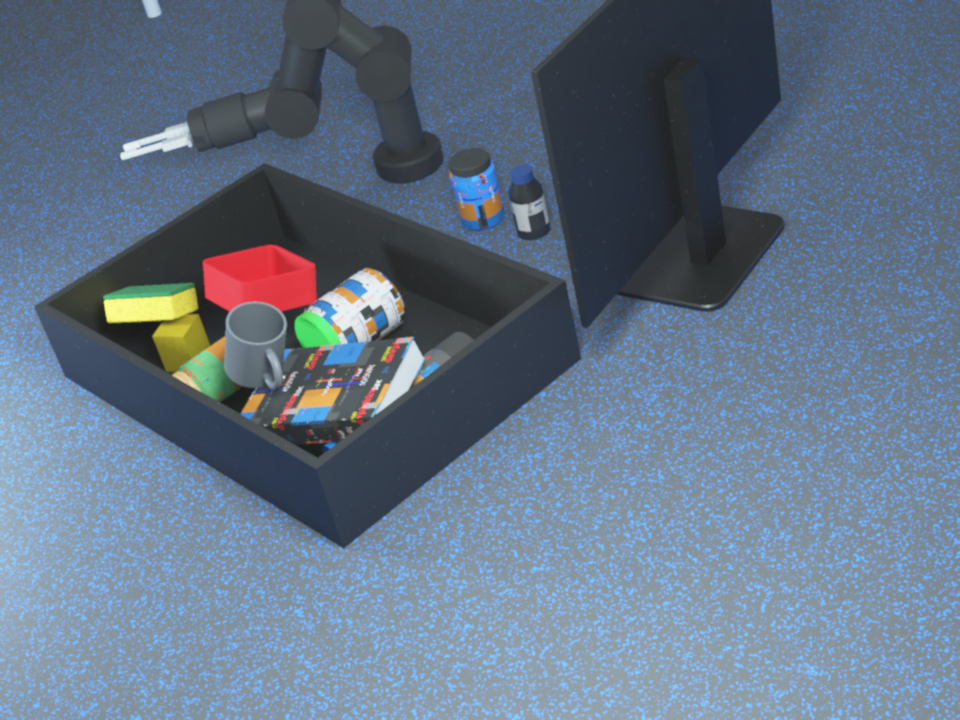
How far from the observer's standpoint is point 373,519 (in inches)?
71.77

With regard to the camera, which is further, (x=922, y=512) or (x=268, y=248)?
(x=268, y=248)

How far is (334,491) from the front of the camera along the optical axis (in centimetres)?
176.4

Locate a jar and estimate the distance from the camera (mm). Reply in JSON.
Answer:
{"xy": [352, 312], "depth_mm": 2039}

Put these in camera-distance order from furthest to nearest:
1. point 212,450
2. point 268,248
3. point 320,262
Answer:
point 320,262 > point 268,248 > point 212,450

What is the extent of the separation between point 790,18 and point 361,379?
1126mm

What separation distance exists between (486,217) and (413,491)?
1.790 ft

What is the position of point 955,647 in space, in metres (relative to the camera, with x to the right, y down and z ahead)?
(0.450, 0.272, 1.521)

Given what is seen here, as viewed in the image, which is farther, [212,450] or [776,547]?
[212,450]

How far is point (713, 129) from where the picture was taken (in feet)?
6.830

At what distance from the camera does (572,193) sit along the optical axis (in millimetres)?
1815

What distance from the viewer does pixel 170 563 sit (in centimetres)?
184.3

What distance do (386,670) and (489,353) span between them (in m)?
0.411

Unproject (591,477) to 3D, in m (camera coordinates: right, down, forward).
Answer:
(0.126, 0.133, 1.816)

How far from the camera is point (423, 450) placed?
184.5 centimetres

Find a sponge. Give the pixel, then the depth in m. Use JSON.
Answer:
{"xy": [150, 303], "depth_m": 2.107}

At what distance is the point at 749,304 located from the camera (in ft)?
6.616

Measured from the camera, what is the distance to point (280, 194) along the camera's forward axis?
2.306 metres

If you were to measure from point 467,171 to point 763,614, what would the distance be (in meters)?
0.858
